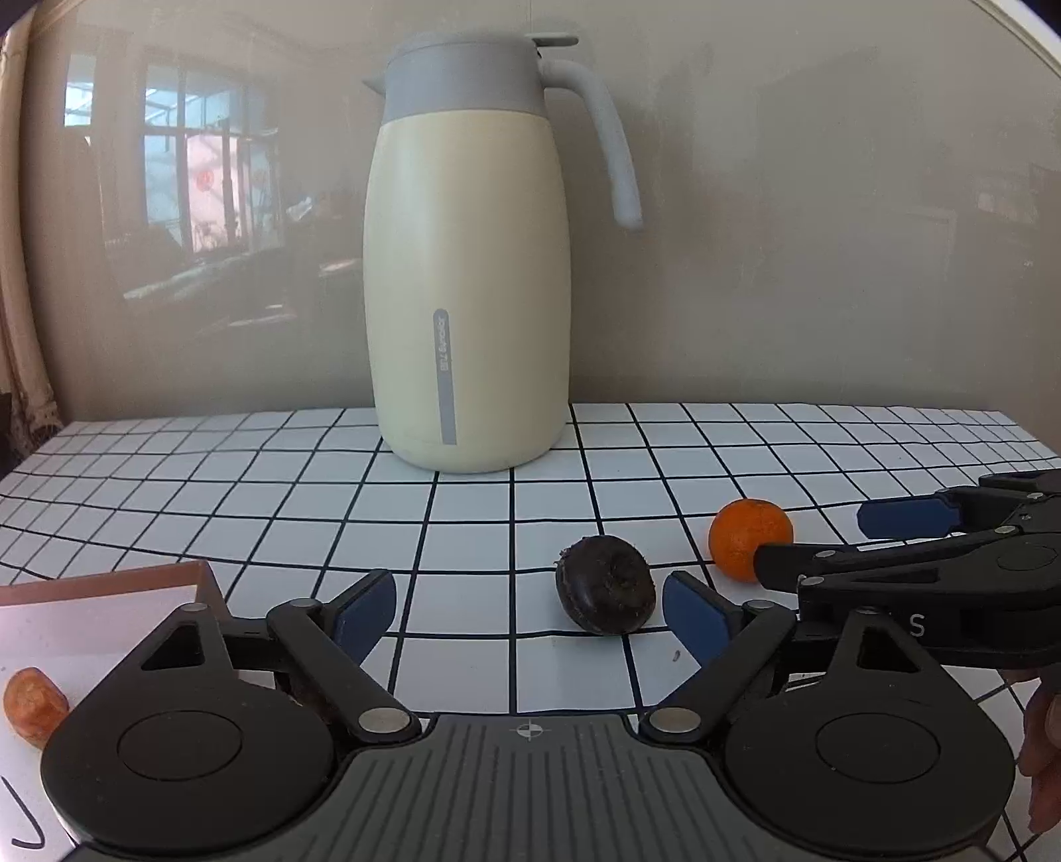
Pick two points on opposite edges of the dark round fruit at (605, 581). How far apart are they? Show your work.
True size ~ 4.0 cm
Endpoints: (605, 536), (605, 634)
Apparent size = 634 - 536 = 98 px
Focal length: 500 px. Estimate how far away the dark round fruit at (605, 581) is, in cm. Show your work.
Depth = focal length * true size / apparent size = 500 * 4.0 / 98 = 20.4 cm
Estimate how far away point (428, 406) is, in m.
0.280
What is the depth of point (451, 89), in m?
0.207
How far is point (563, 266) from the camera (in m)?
0.284
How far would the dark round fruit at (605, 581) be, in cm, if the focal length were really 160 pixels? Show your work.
Depth = focal length * true size / apparent size = 160 * 4.0 / 98 = 6.5 cm
